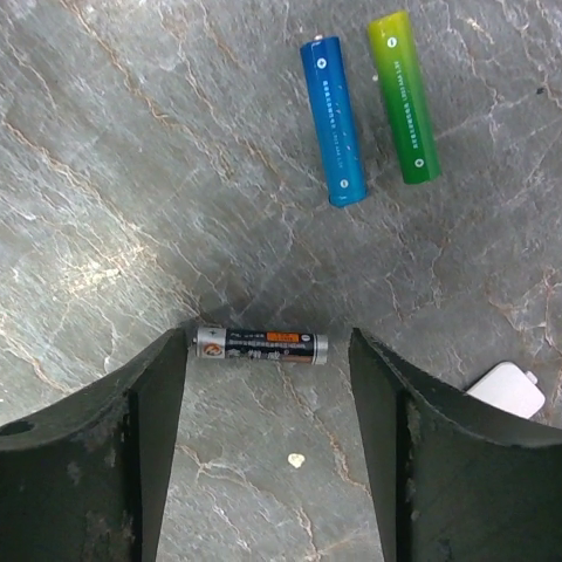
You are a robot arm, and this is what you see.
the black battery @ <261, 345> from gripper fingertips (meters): 0.003
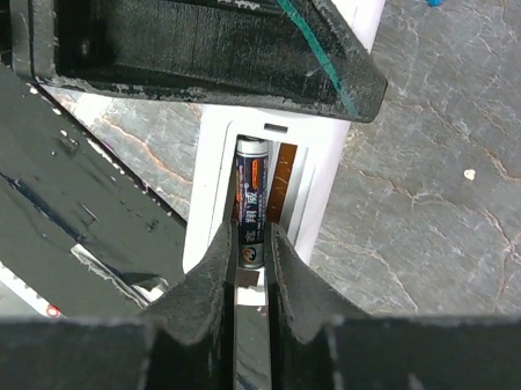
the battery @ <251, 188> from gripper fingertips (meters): 0.020
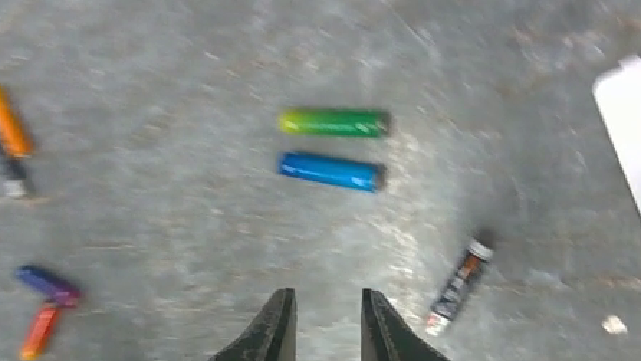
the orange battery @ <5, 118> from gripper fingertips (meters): 0.249
